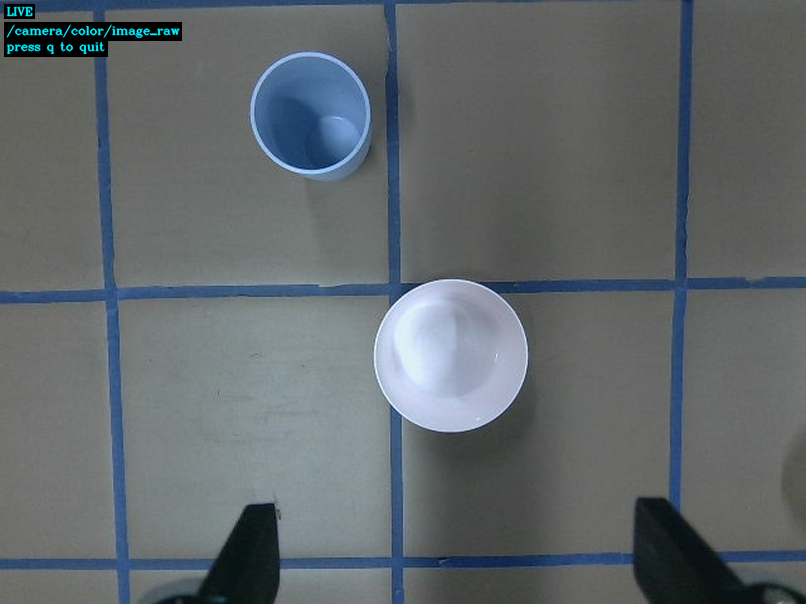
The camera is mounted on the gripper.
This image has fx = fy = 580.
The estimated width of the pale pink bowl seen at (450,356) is 120 mm.
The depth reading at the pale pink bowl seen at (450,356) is 496 mm.
